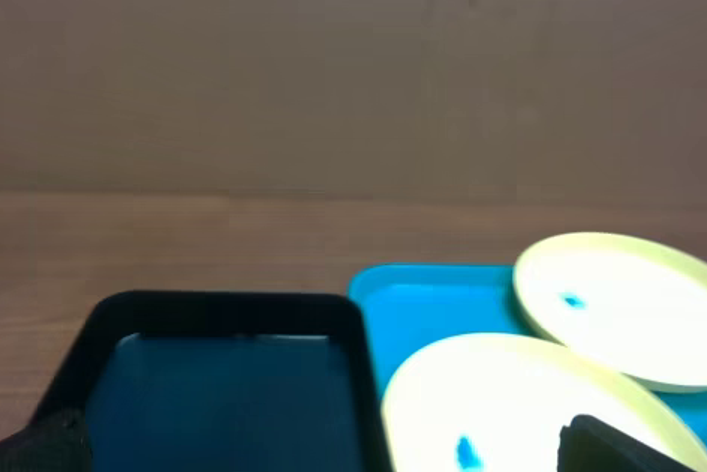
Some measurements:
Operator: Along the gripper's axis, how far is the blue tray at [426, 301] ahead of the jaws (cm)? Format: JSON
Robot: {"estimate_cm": 30.2}
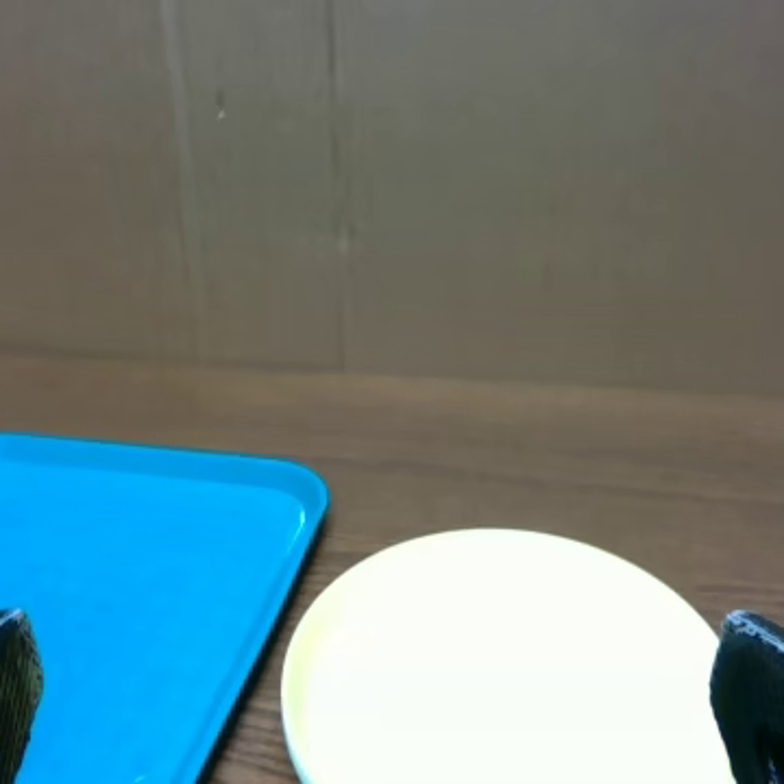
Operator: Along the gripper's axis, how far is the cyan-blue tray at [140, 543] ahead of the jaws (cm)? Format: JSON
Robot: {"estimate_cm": 26.5}
